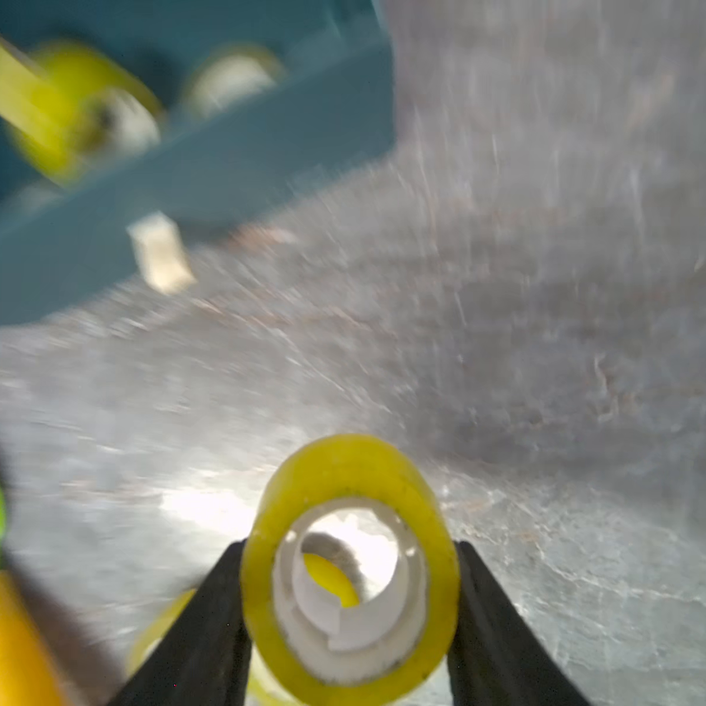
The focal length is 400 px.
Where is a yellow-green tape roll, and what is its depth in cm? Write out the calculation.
Pixel: (331, 670)
Endpoints: (241, 570), (458, 570)
Size in the image = 458 - 241 = 217 px
True size ~ 3.9 cm
Depth = focal length * true size / size in the image = 400 * 3.9 / 217 = 7.2 cm
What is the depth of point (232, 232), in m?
0.176
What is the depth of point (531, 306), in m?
0.157
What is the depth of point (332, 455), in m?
0.078
